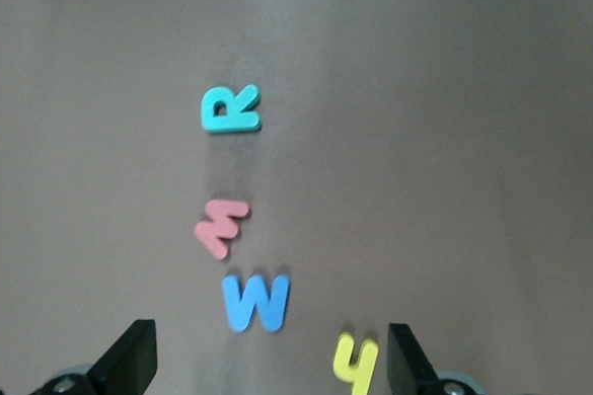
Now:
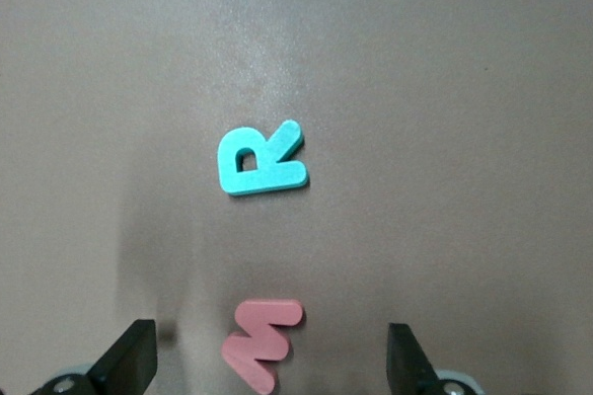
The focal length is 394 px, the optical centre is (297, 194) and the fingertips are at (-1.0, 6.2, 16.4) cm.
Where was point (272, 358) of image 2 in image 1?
[227, 236]
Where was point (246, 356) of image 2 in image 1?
[210, 234]
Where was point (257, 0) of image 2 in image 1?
out of view
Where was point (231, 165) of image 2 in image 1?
[210, 111]
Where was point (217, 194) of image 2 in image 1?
[199, 130]
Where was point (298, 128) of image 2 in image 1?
[256, 90]
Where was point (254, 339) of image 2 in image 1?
[216, 225]
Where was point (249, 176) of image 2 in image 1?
[221, 120]
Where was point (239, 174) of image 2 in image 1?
[214, 118]
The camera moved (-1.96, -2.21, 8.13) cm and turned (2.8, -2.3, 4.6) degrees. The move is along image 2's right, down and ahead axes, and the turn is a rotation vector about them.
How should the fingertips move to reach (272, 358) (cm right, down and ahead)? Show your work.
Match in image 1: (227, 236)
Lens distortion: small
With the camera's turn undone = (227, 236) rotated by (-2.8, 2.3, -4.6) degrees = (247, 260)
Parallax in y = 260 - 358 = -98 px
Pixels from centre = 260 - 194 = 66 px
Depth = (focal length · move down - pixels from centre · move ahead) / parallax = (394 · (-2.21) - 66 · 8.13) / (-98) = (-870.74 - 536.58) / (-98) = -1407.32 / (-98) = 14.4 cm
Right of the camera = (x - centre x) · depth / focal length = (272 - 297) · 14.4 / 394 = -0.9 cm
Down from the camera = (y - centre y) · depth / focal length = (358 - 194) · 14.4 / 394 = 6.0 cm
Offset = (right, down, depth) - fingertips = (-0.9, 6.0, 14.4) - (-1.0, 6.2, 16.4) = (0.1, -0.2, -2.0) cm
Is that point where the fingertips would close? yes
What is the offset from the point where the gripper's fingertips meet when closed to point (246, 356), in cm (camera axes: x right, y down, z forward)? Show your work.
Match in image 1: (210, 234)
Lens distortion: small
With the camera's turn undone = (210, 234) rotated by (-2.8, 2.3, -4.6) degrees = (230, 259)
Parallax in y = 259 - 356 = -97 px
Pixels from centre = 259 - 194 = 65 px
Depth = (focal length · move down - pixels from centre · move ahead) / parallax = (394 · (-2.21) - 65 · 8.13) / (-97) = (-870.74 - 528.45) / (-97) = -1399.19 / (-97) = 14.4 cm
Right of the camera = (x - centre x) · depth / focal length = (246 - 297) · 14.4 / 394 = -1.9 cm
Down from the camera = (y - centre y) · depth / focal length = (356 - 194) · 14.4 / 394 = 5.9 cm
Offset = (right, down, depth) - fingertips = (-1.9, 5.9, 14.4) - (-1.0, 6.2, 16.4) = (-0.9, -0.3, -2.0) cm
Is that point where the fingertips would close? yes
